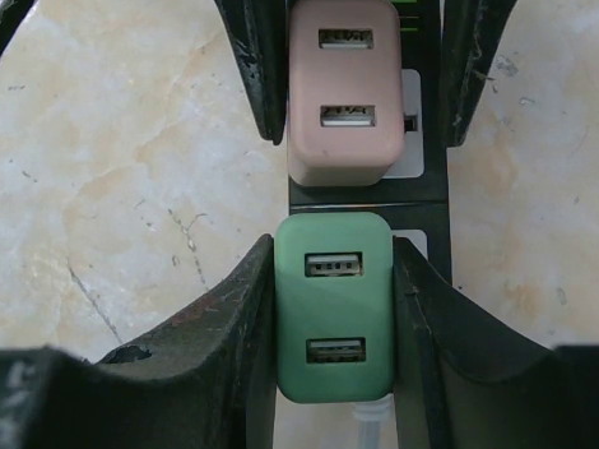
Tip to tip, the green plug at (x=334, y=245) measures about 38 mm.
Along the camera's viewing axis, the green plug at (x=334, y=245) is 117 mm out.
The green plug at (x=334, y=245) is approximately 24 mm in width.
